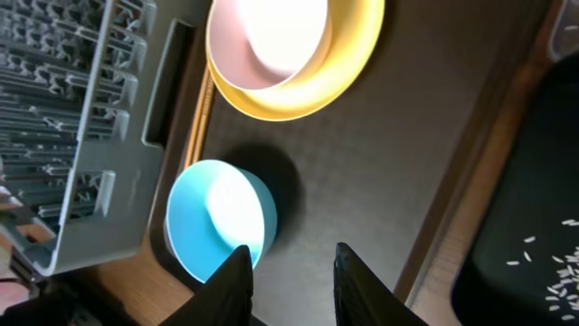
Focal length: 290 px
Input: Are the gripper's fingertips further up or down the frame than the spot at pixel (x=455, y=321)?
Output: Up
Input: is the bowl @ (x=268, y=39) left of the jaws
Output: Yes
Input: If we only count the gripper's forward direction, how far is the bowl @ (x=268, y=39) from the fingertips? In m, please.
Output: 0.251
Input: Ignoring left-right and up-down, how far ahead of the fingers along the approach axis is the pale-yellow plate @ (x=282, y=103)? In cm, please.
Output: 21.5
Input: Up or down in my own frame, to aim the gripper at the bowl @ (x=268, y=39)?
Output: up
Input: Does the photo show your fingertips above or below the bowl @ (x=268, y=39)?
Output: Below
